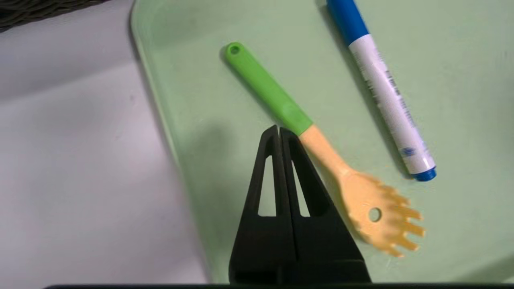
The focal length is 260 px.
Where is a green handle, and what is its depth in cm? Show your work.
Pixel: (286, 109)
Edges: (228, 45), (304, 130)
Span in pixels = sqrt((304 - 228)^2 + (130 - 45)^2) = 114 px
Real span ≈ 7.9 cm
Depth = focal length * real span / span in pixels = 260 * 7.9 / 114 = 18.0 cm
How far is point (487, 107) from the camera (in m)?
0.197
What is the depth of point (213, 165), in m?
0.177
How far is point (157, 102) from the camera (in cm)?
17.2
